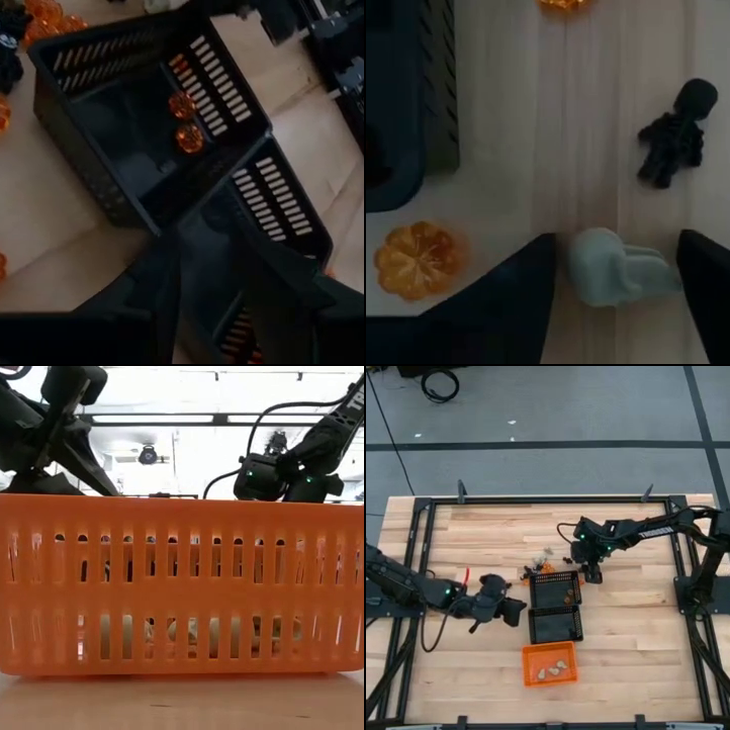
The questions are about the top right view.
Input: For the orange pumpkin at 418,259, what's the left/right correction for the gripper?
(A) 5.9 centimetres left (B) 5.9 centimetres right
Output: (A)
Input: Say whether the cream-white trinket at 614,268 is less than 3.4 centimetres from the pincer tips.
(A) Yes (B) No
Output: (A)
